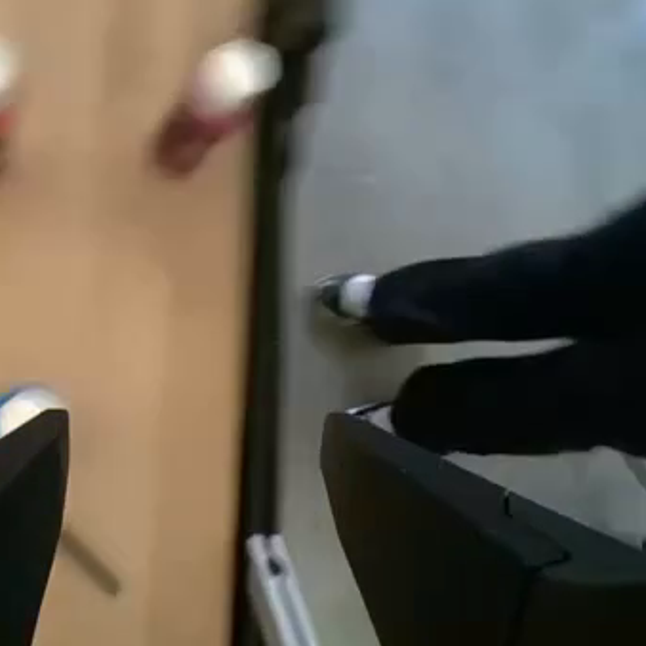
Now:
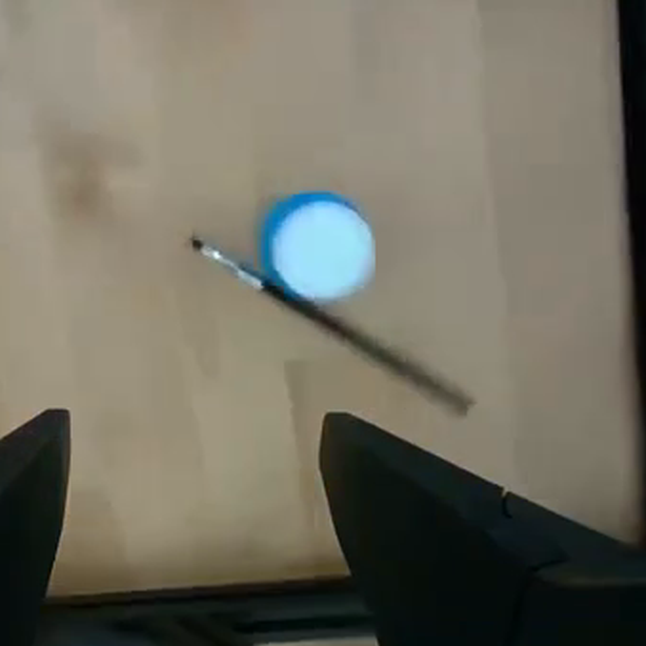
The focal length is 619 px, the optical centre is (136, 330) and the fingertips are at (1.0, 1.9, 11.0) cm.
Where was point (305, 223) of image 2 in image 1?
[21, 400]
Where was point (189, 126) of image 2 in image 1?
out of view
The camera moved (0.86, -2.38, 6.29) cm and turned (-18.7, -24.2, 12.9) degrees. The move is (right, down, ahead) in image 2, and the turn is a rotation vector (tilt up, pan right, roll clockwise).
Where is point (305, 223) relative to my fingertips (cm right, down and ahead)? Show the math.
Same point in image 1: (21, 400)
Lens distortion: small
Without the rotation = (21, 400) rotated by (18.7, 24.2, -12.9) degrees = (282, 188)
Disparity in y = 188 − 223 = -35 px
Pixels from centre = 188 − 330 = -142 px
Depth = (focal length × move down − pixels from centre × move ahead) ÷ disparity = (619 × (-2.38) − (-142) × 6.29) ÷ (-35) = (-1473.22 − (-893.18)) ÷ (-35) = -580.04 ÷ (-35) = 16.6 cm
Right of the camera = (x − centre x) × depth ÷ focal length = (305 − 136) × 16.6 ÷ 619 = 4.5 cm
Down from the camera = (y − centre y) × depth ÷ focal length = (223 − 330) × 16.6 ÷ 619 = -2.9 cm
Offset = (right, down, depth) − fingertips = (4.5, -2.9, 16.6) − (1.0, 1.9, 11.0) = (3.5, -4.8, 5.6) cm
Between the fingers? no
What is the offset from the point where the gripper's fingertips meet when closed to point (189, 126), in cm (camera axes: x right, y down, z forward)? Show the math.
Same point in image 1: out of view, so can't triangulate
Estimated depth ≈ 26.6 cm
Right of the camera = (x − centre x) × depth ÷ focal length = (189 − 136) × 26.6 ÷ 619 = 2.3 cm
Down from the camera = (y − centre y) × depth ÷ focal length = (126 − 330) × 26.6 ÷ 619 = -8.8 cm
Offset = (right, down, depth) − fingertips = (2.3, -8.8, 26.6) − (1.0, 1.9, 11.0) = (1.3, -10.7, 15.6) cm
Between the fingers? no
